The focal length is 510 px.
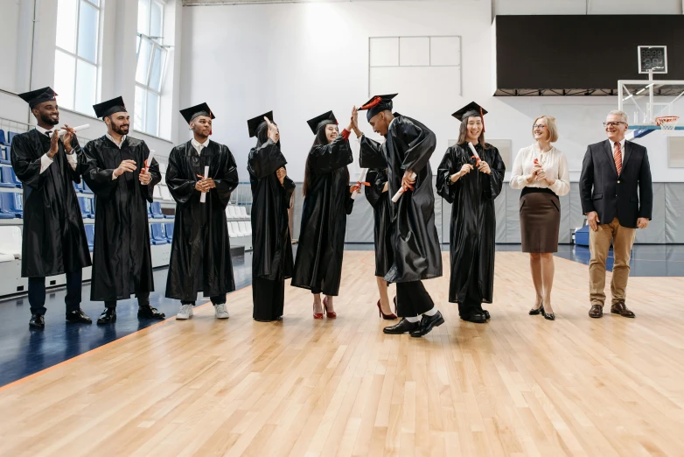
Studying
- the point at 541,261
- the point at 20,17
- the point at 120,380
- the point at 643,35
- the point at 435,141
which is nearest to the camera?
the point at 120,380

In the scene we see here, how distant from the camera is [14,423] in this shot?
6.40ft

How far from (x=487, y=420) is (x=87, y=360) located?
7.07ft

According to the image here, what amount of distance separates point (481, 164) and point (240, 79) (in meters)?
13.0

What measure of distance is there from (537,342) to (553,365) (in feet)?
1.75

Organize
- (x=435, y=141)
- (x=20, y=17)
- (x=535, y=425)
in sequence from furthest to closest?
(x=20, y=17) > (x=435, y=141) > (x=535, y=425)

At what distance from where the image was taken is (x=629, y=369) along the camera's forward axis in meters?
2.68

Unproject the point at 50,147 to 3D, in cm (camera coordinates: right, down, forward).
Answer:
(-218, -60, 383)

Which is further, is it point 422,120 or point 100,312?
point 422,120

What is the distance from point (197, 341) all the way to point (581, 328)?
2.66 meters

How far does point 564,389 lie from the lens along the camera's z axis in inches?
92.5

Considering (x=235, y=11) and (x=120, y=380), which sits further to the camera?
(x=235, y=11)

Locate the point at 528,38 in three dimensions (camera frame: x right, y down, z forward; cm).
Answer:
(503, -510, 1380)

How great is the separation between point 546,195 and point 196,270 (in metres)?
2.80

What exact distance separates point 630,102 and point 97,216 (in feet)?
49.2

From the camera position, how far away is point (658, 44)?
1354 centimetres

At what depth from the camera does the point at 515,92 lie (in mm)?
14570

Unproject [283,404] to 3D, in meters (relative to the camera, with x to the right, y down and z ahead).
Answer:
(-0.25, 0.74, 2.16)

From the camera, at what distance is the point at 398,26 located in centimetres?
1509

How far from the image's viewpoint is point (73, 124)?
34.8ft

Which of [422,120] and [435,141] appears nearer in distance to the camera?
[435,141]

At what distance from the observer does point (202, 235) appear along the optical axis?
13.2 ft

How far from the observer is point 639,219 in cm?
402
